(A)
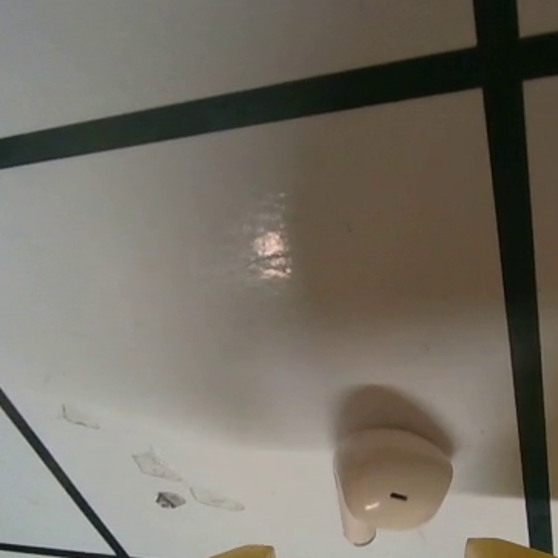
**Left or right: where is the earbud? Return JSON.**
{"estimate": "right"}

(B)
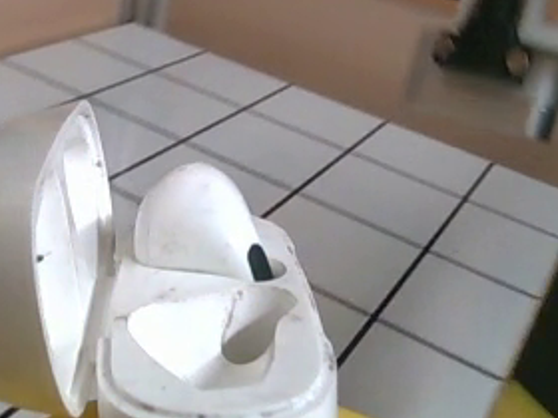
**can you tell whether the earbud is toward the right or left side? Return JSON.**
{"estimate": "left"}

